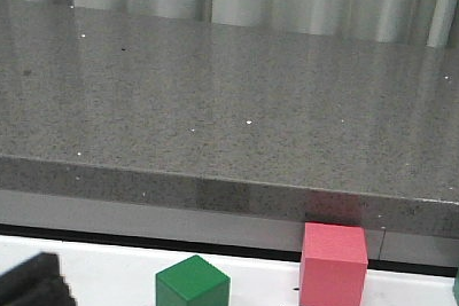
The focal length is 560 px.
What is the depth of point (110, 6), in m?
1.132
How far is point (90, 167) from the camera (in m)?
0.564
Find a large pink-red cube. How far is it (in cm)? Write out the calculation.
Location: (334, 264)
Opposite edges: (300, 264), (365, 270)
Size in pixels = √((365 − 300)² + (270 − 264)²) = 65 px
True size ≈ 6.1 cm
Depth = focal length × true size / size in pixels = 560 × 6.1 / 65 = 52.6 cm
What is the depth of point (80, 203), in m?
0.589
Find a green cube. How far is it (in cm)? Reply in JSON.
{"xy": [191, 287], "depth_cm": 48.2}
